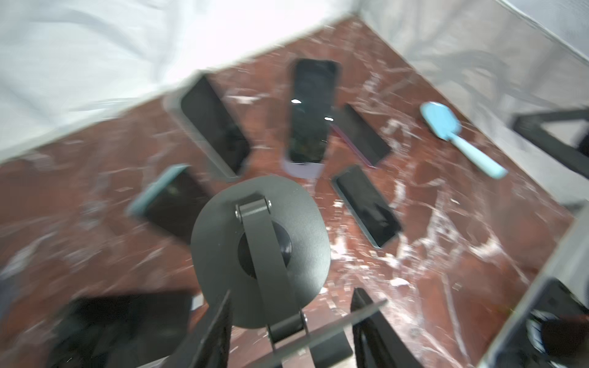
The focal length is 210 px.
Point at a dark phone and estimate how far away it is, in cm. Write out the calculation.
Location: (375, 217)
Edge pixels: (353, 215), (381, 196)
Apparent size = sqrt((381 - 353)**2 + (215 - 196)**2) = 34 px
True size ~ 6.8 cm
Distance = focal length * true size / apparent size = 210 * 6.8 / 34 = 42.0 cm
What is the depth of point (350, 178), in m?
0.405
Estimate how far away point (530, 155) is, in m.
0.482
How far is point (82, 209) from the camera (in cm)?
34.6
